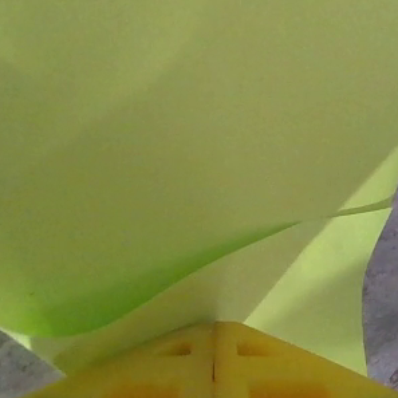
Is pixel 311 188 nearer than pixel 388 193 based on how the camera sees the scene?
Yes

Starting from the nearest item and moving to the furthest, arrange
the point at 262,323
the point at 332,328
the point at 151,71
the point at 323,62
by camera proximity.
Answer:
1. the point at 151,71
2. the point at 323,62
3. the point at 262,323
4. the point at 332,328

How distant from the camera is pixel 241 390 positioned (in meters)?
0.070

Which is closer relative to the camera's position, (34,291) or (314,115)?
(34,291)

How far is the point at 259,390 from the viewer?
7.3 cm

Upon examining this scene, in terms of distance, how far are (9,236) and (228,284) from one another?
0.043 m

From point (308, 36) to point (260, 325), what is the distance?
0.184 ft

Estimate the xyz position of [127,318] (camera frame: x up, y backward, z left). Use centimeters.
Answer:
(-1.7, -7.9, 1.0)

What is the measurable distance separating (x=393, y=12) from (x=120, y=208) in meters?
0.061

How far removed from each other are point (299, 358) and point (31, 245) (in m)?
0.041

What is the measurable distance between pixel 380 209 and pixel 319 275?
2.3cm

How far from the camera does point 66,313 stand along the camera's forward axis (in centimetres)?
7.0

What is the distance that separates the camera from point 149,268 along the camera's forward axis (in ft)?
0.254

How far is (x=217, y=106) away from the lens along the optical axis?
73 mm

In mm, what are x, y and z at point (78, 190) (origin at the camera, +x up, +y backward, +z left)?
(1, -63, 14)

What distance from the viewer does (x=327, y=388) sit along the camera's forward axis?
2.76 inches

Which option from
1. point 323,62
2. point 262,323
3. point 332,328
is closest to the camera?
point 323,62

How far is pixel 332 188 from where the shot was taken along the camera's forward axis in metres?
0.102

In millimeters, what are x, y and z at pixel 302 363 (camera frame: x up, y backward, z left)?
(-23, -76, -15)

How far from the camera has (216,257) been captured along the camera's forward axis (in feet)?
0.285

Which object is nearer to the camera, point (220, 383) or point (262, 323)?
point (220, 383)

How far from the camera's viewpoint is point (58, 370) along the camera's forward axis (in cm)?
7.4
